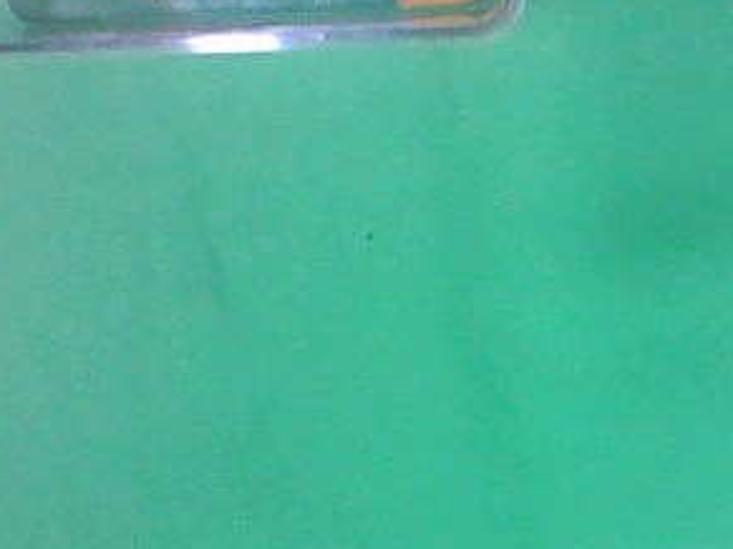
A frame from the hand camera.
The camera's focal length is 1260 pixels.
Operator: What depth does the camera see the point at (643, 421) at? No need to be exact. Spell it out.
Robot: Three hundred six millimetres
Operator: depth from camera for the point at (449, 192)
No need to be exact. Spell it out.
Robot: Three hundred four millimetres
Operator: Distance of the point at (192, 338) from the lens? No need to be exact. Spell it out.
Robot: Three hundred twenty-three millimetres
